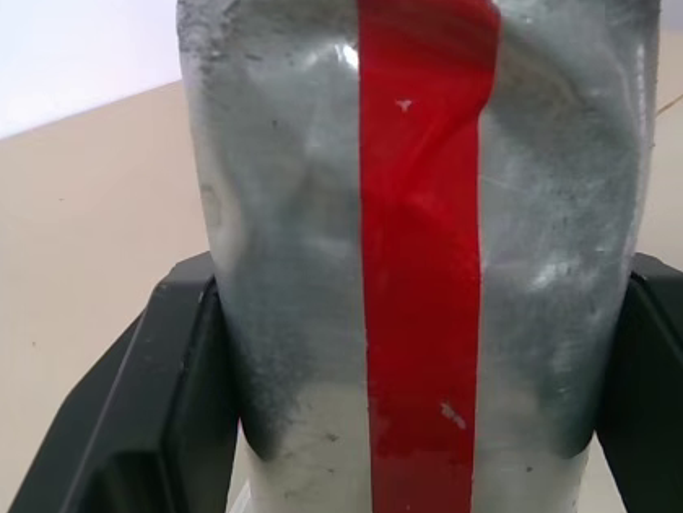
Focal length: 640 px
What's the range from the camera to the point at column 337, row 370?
In camera coordinates, the point at column 337, row 370 has a depth of 7 cm.
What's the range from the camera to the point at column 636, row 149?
In camera coordinates, the point at column 636, row 149 has a depth of 6 cm.
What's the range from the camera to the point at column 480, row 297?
In camera coordinates, the point at column 480, row 297 has a depth of 6 cm.
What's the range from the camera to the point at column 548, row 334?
In camera coordinates, the point at column 548, row 334 has a depth of 7 cm.
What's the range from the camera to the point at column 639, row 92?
In camera coordinates, the point at column 639, row 92 has a depth of 6 cm.
